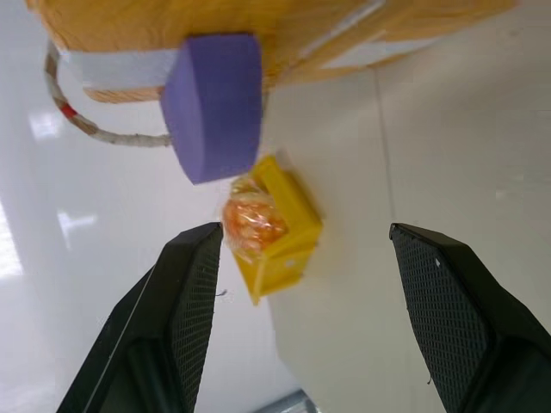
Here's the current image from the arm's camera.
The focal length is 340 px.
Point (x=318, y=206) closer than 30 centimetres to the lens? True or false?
false

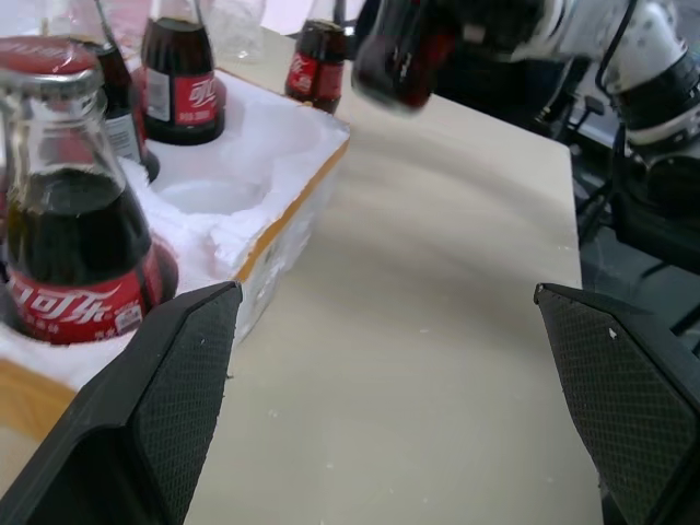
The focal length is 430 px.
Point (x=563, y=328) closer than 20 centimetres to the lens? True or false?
true

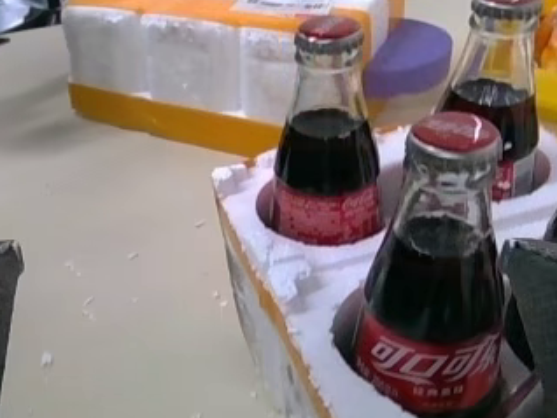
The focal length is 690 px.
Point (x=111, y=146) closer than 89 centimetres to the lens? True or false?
true

